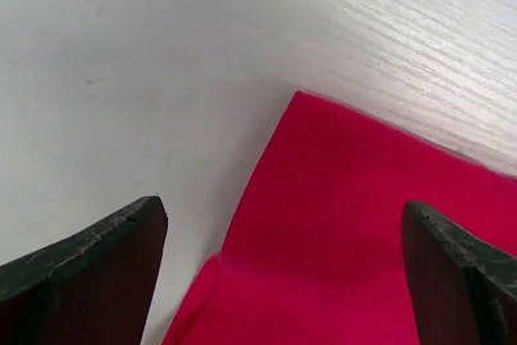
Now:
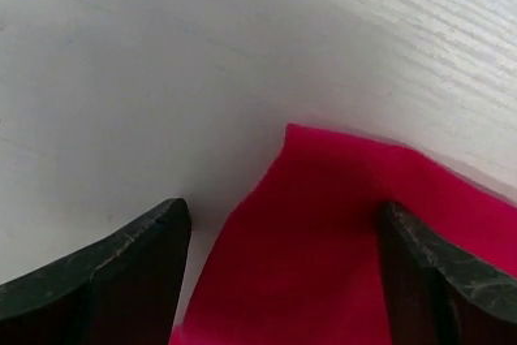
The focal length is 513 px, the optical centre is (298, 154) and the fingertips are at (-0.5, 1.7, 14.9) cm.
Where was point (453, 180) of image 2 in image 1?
[430, 143]
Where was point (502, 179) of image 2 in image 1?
[462, 130]
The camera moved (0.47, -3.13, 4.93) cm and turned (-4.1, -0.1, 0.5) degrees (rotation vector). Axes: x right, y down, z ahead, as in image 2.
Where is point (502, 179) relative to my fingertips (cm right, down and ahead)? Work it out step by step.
Same point in image 1: (462, 130)
Lens distortion: small
Without the rotation = (462, 130) rotated by (4.1, 0.1, -0.5) degrees = (464, 92)
Shift in y = 92 - 179 = -87 px
Pixels from centre = 92 - 154 = -62 px
Depth = (focal length · move down - pixels from centre · move ahead) / shift = (513 · (-3.13) - (-62) · 4.93) / (-87) = (-1605.69 - (-305.66)) / (-87) = -1300.03 / (-87) = 14.9 cm
Right of the camera = (x - centre x) · depth / focal length = (502 - 298) · 14.9 / 513 = 5.9 cm
Down from the camera = (y - centre y) · depth / focal length = (179 - 154) · 14.9 / 513 = 0.7 cm
Offset = (right, down, depth) - fingertips = (5.9, 0.7, 14.9) - (-0.5, 1.7, 14.9) = (6.4, -1.0, 0.0) cm
Would the fingertips close on that exact spot? no
